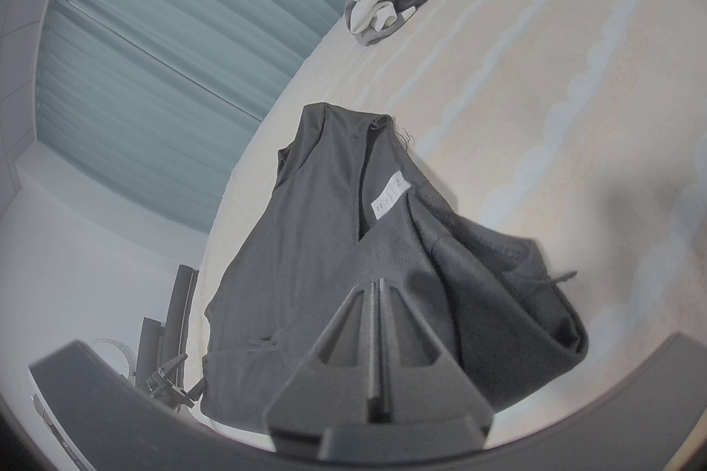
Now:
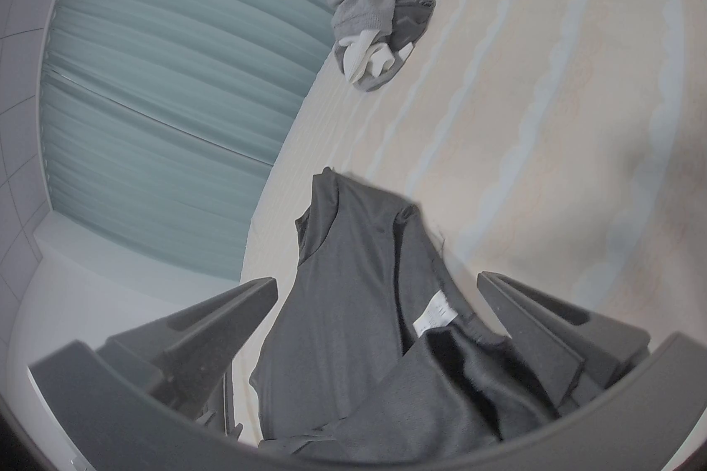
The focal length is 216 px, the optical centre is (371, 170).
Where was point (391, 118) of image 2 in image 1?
[384, 62]
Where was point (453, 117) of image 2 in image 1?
[434, 56]
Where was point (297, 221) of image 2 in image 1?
[280, 152]
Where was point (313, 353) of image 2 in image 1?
[271, 267]
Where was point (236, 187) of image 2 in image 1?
[223, 138]
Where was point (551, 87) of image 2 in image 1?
[514, 32]
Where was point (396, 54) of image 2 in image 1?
[399, 13]
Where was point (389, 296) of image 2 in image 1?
[353, 193]
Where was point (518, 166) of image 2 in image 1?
[478, 83]
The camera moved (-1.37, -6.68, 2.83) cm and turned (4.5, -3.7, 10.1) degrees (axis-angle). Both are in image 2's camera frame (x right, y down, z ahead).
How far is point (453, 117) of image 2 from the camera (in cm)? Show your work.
Match in image 1: (434, 56)
Lens distortion: too large to triangulate
Depth by eye: about 18.4 cm
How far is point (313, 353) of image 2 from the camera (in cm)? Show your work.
Match in image 1: (271, 267)
Lens distortion: too large to triangulate
Depth by eye: about 22.2 cm
